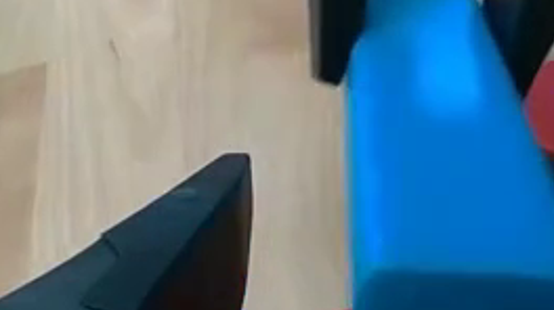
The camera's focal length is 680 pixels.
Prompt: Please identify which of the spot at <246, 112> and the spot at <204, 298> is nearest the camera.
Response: the spot at <204, 298>

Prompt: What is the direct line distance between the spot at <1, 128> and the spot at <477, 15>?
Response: approximately 167 mm

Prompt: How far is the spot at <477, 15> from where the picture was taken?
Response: approximately 113 mm

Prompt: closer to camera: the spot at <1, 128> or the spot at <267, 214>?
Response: the spot at <267, 214>

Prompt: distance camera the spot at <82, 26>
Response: approximately 242 mm

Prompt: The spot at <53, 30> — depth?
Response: approximately 244 mm

